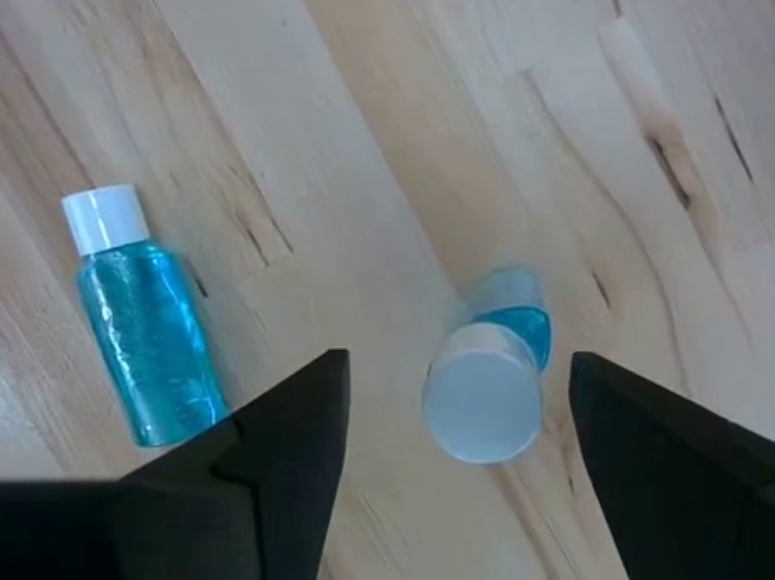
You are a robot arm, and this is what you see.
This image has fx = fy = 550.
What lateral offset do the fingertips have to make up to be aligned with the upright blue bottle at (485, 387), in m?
It's 0.004 metres to the right.

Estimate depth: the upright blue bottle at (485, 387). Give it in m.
I'd say 0.100 metres.

